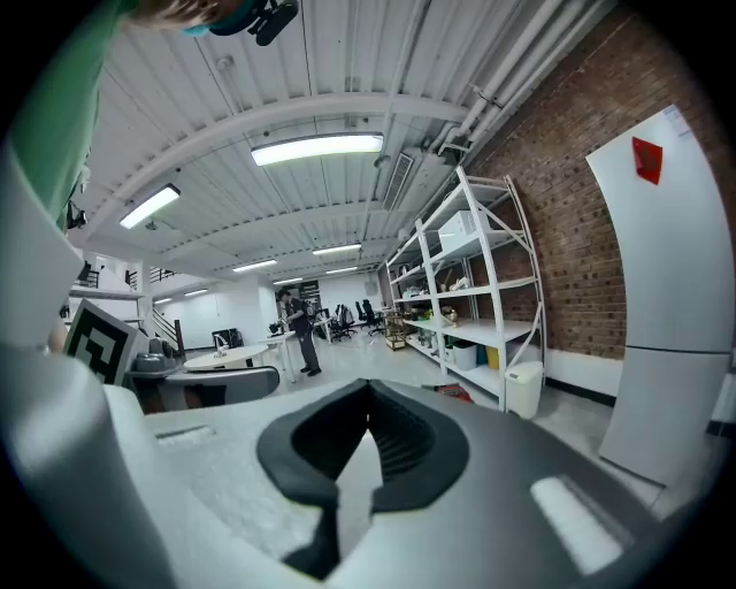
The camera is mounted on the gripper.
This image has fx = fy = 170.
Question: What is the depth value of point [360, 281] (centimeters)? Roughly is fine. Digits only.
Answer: 571

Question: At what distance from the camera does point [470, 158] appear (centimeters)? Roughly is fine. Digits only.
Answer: 158

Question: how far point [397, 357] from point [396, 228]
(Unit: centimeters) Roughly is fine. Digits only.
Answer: 315

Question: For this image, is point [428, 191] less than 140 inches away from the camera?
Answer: Yes.

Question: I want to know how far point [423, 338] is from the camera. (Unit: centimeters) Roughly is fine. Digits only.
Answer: 283

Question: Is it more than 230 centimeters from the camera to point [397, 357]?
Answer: Yes.

